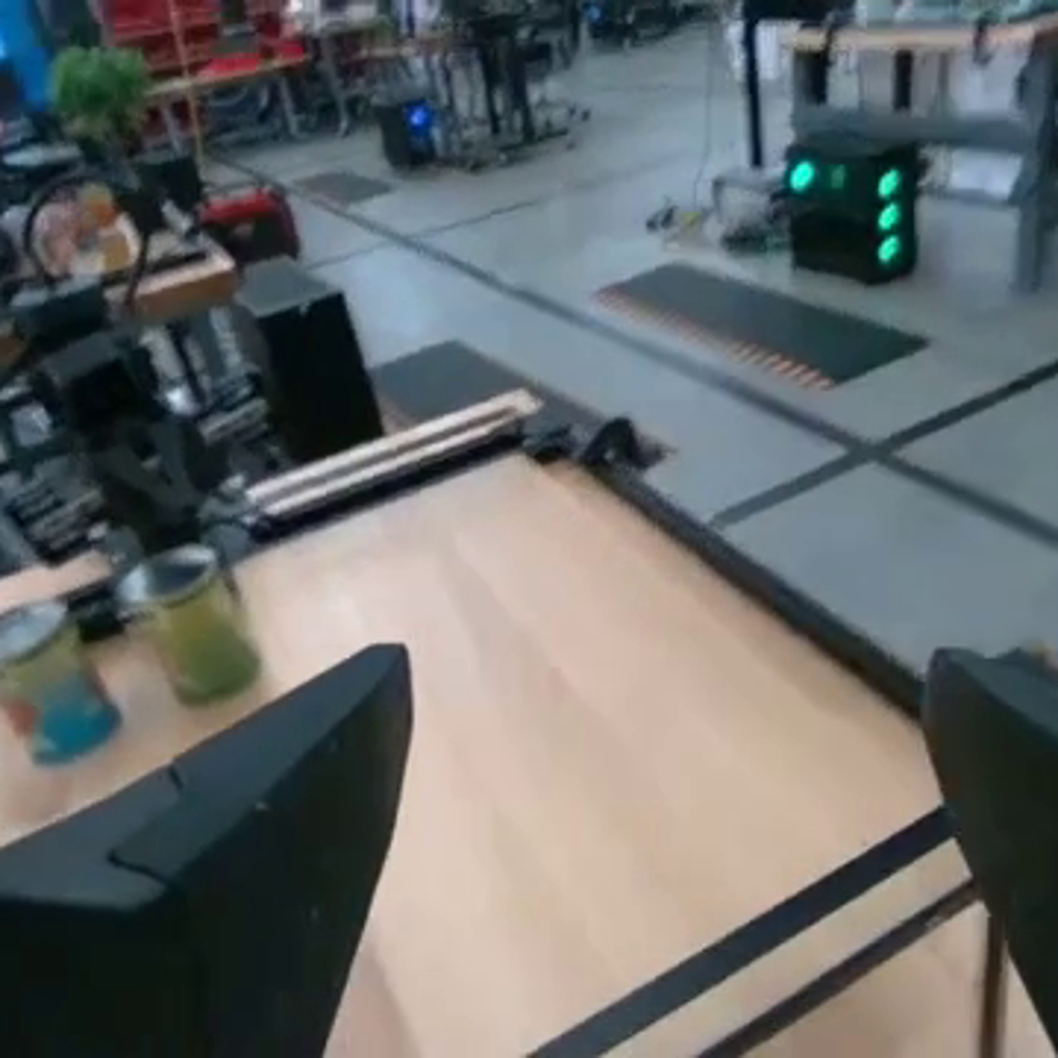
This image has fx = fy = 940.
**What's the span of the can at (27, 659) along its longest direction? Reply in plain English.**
In real life, the can at (27, 659) is about 11.2 cm long.

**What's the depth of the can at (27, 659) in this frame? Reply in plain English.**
The camera is separated from the can at (27, 659) by 63.3 cm.

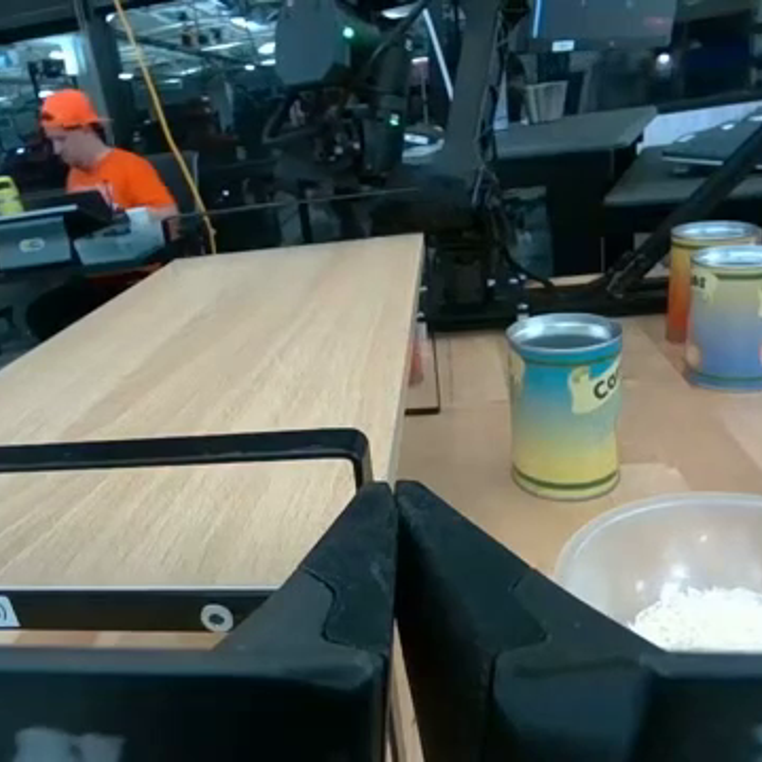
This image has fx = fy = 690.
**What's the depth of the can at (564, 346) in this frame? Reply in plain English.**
The camera is separated from the can at (564, 346) by 40.0 cm.

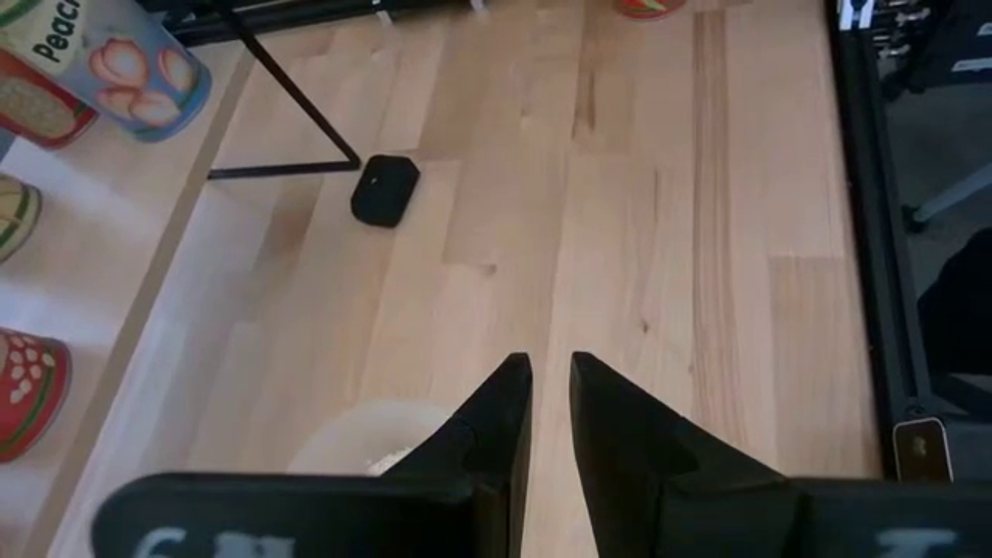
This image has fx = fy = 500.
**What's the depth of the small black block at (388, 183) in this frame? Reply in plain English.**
The camera is separated from the small black block at (388, 183) by 42.4 cm.

